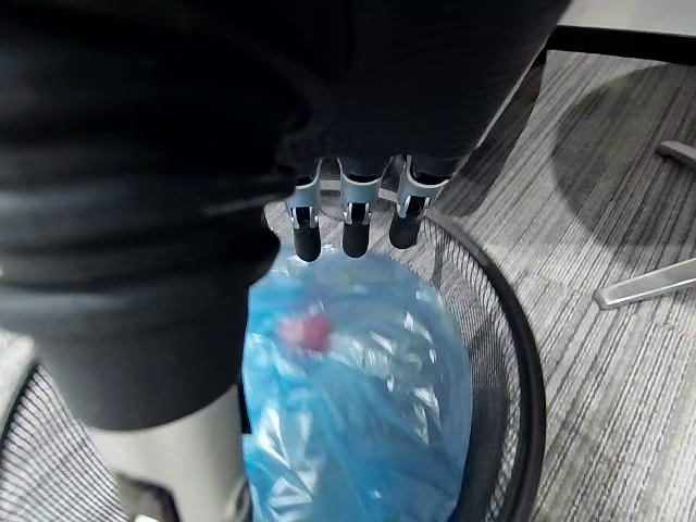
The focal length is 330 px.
Depth of the spot at column 274, row 248 from the viewer? around 64 millimetres
How far does the spot at column 512, row 191 lie from the point of view of this shot? around 492 millimetres
From where the camera stands, is the spot at column 614, row 84 or the spot at column 569, row 408 closer? the spot at column 569, row 408
Is the spot at column 104, row 152 at a shallower depth than the spot at column 204, row 501? Answer yes or no. yes
Tell me the distance from the viewpoint to the spot at column 656, row 261. around 383 millimetres
